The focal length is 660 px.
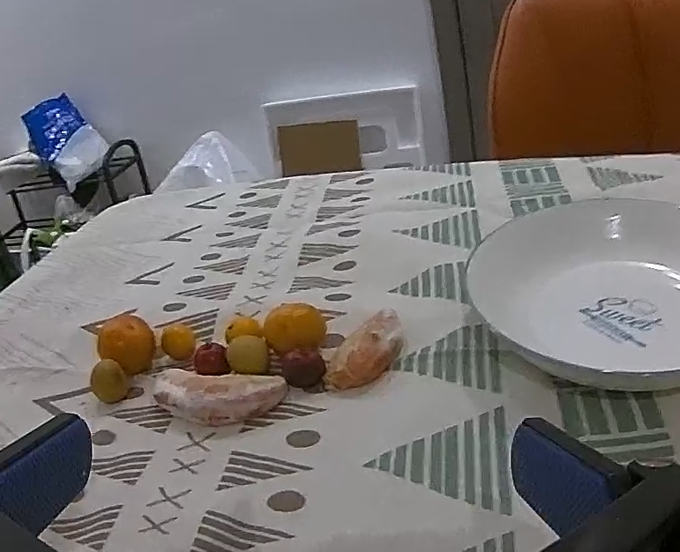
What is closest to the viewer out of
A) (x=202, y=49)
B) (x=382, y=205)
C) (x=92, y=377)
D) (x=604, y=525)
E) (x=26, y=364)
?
(x=604, y=525)

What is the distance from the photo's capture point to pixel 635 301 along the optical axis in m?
0.402

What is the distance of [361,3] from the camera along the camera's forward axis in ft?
5.693

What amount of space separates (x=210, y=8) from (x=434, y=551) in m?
1.849

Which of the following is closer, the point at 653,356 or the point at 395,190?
the point at 653,356

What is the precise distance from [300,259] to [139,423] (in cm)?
20.4

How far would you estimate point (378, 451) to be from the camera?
0.331 meters

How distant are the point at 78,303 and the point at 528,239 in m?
0.369

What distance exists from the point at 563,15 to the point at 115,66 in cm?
157.3

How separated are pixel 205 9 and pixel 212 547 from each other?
1.822 metres

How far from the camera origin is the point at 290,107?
1.890 meters

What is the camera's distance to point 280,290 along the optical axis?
493 millimetres

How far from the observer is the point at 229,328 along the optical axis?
429 millimetres

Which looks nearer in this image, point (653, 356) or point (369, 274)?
point (653, 356)

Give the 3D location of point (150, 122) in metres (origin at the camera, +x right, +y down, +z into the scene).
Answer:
(-0.611, -0.500, 2.037)

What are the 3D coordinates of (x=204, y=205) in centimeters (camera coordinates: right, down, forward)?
(-14.5, -7.5, 69.4)

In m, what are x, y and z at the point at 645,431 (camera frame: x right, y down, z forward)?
(0.158, 0.080, 0.308)

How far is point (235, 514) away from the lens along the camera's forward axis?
12.03 inches

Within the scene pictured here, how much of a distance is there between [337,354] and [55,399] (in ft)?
0.645

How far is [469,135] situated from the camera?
1848 millimetres

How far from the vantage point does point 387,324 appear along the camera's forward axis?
1.343 ft

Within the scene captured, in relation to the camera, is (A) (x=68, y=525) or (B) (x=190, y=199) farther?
(B) (x=190, y=199)

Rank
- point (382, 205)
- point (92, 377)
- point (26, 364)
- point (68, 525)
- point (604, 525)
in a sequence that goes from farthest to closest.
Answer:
1. point (382, 205)
2. point (26, 364)
3. point (92, 377)
4. point (68, 525)
5. point (604, 525)
